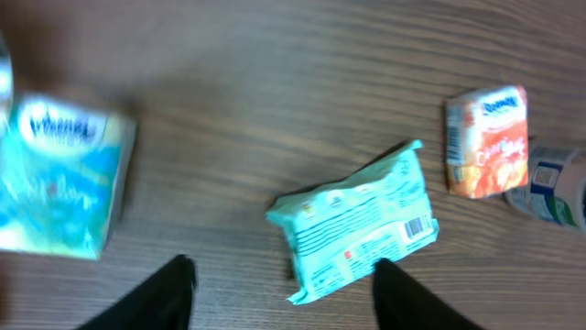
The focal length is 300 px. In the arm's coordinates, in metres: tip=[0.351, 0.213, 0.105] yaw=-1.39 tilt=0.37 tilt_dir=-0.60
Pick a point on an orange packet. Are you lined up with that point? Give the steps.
Orange packet: pixel (487, 147)
Spot straight below the gripper: (249, 189)
Error right in the picture: about 0.164 m
Error up in the picture: about 0.028 m
Picture right, in the arm's axes = (cos(yaw), sin(yaw)) = (cos(-1.39), sin(-1.39)) = (0.180, -0.984)
Picture up, in the arm's axes = (-sin(yaw), cos(yaw)) = (0.984, 0.180)
Move = error right * picture right + error up * picture up = 0.164 * (0.180, -0.984) + 0.028 * (0.984, 0.180) = (0.057, -0.156) m
New position = tip + move = (0.351, 0.213) + (0.057, -0.156) = (0.408, 0.057) m
Distance to move = sqrt(0.057^2 + (-0.156)^2) = 0.166 m
Lined up (within 0.02 m)? 0.166 >= 0.02, so no
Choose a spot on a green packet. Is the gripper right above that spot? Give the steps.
Green packet: pixel (361, 220)
Spot straight below the gripper: (249, 189)
Error right in the picture: about 0.068 m
Error up in the picture: about -0.018 m
Picture right, in the arm's axes = (cos(yaw), sin(yaw)) = (cos(-1.39), sin(-1.39)) = (0.180, -0.984)
Picture up, in the arm's axes = (-sin(yaw), cos(yaw)) = (0.984, 0.180)
Move = error right * picture right + error up * picture up = 0.068 * (0.180, -0.984) + (-0.018) * (0.984, 0.180) = (-0.005, -0.070) m
New position = tip + move = (0.351, 0.213) + (-0.005, -0.070) = (0.346, 0.143) m
Distance to move = sqrt((-0.005)^2 + (-0.070)^2) = 0.070 m
Lined up (within 0.02 m)? 0.070 >= 0.02, so no
